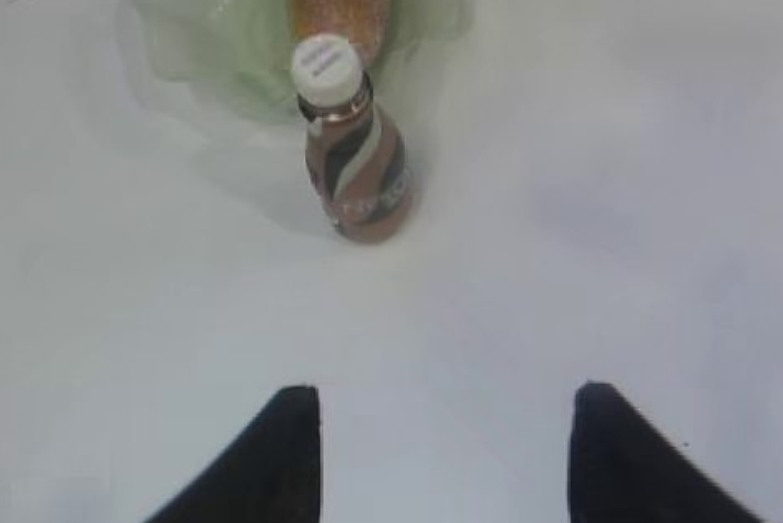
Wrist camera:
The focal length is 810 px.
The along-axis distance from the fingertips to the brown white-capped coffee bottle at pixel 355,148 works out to 31.1 cm.
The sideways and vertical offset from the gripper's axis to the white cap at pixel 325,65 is 5.4 cm to the left and 0.4 cm up.
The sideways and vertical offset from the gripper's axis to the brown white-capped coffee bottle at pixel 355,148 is 4.2 cm to the left and 4.1 cm down.
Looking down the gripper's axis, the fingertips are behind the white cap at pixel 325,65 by 29.6 cm.
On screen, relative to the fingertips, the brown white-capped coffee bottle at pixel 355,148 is higher.
